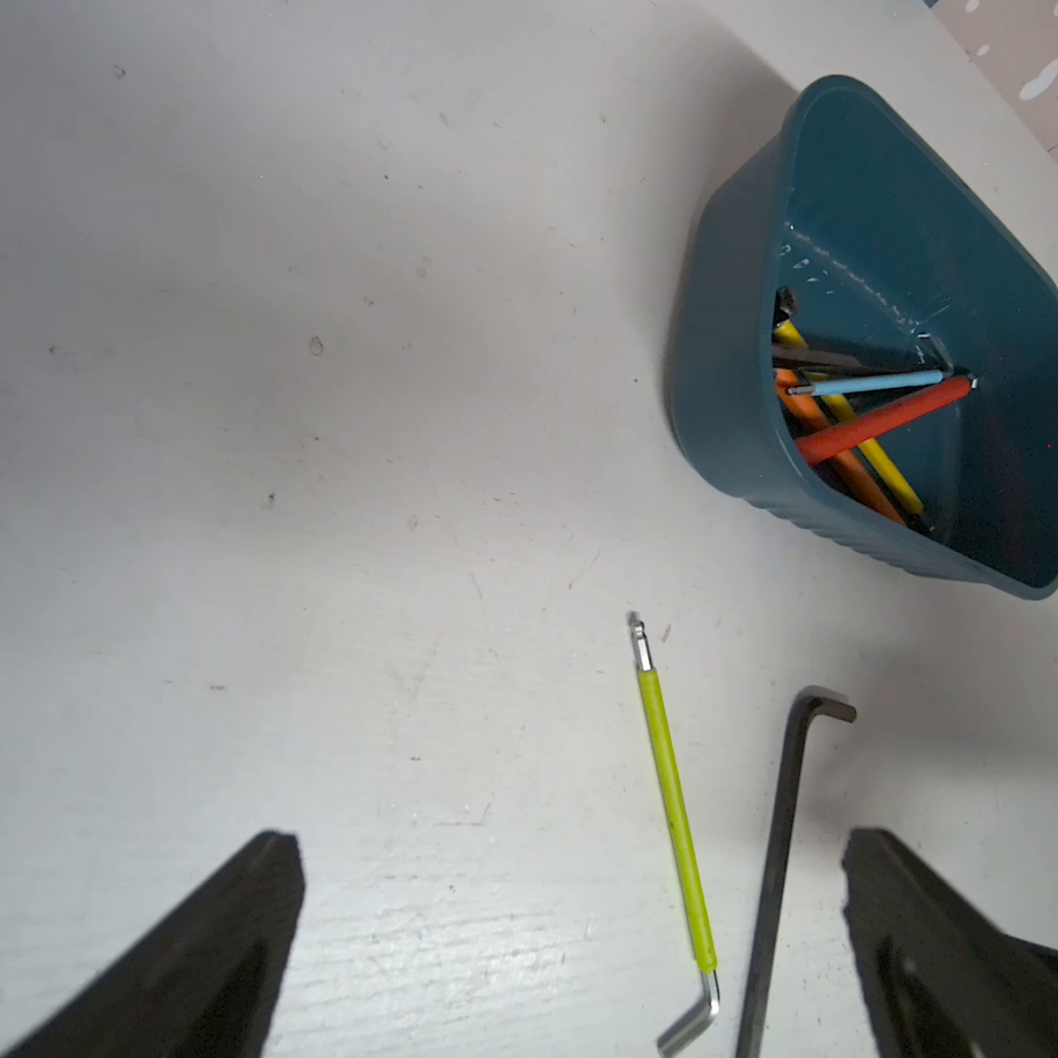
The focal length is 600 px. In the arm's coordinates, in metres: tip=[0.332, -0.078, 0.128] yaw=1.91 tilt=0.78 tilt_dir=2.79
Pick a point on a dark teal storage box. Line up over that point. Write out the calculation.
Dark teal storage box: at (846, 218)
Where the gripper would land: (384, 715)
Gap right in the image ≈ 0.201 m
Gap up in the image ≈ 0.202 m
Image right, in the arm's axes = (cos(yaw), sin(yaw)) = (cos(1.91), sin(1.91)) = (-0.333, 0.943)
Image up, in the arm's axes = (-sin(yaw), cos(yaw)) = (-0.943, -0.333)
Move = gap right × image right + gap up × image up = 0.201 × (-0.333, 0.943) + 0.202 × (-0.943, -0.333) = (-0.257, 0.122) m
Goal = tip + move = (0.332, -0.078) + (-0.257, 0.122) = (0.075, 0.044) m
Distance to move = √((-0.257)² + 0.122²) = 0.284 m
Lined up before moving (within 0.02 m)? 0.284 ≥ 0.02, so no
